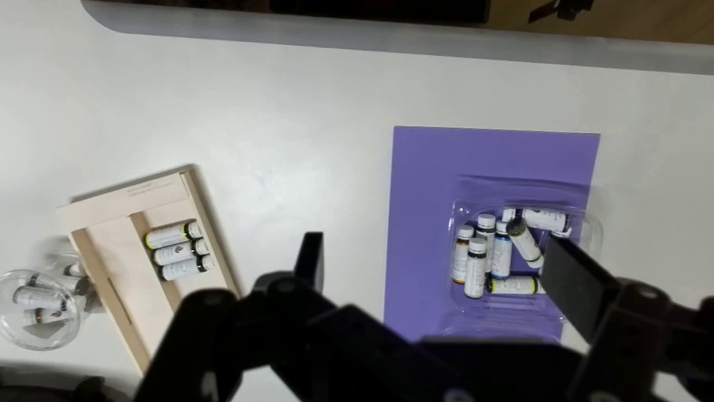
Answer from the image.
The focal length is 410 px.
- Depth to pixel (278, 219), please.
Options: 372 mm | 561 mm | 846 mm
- 561 mm
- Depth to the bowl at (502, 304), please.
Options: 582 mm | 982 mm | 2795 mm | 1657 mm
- 582 mm
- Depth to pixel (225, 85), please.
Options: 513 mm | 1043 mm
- 513 mm
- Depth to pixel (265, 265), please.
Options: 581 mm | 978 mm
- 581 mm
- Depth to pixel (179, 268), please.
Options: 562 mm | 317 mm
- 562 mm
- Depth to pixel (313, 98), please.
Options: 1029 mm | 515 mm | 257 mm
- 515 mm
